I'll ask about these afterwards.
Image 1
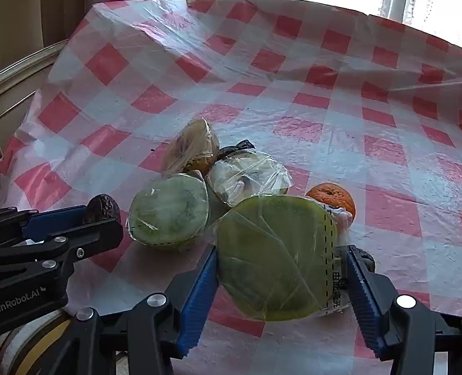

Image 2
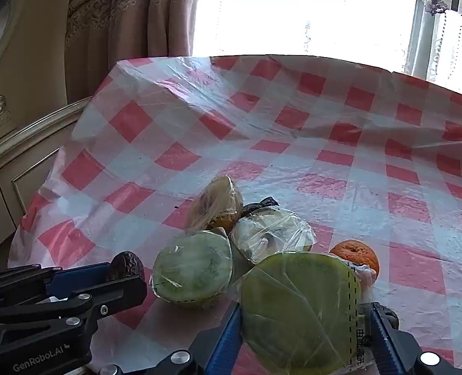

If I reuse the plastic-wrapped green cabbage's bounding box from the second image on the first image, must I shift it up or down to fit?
Up.

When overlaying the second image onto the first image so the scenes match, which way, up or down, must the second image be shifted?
Up.

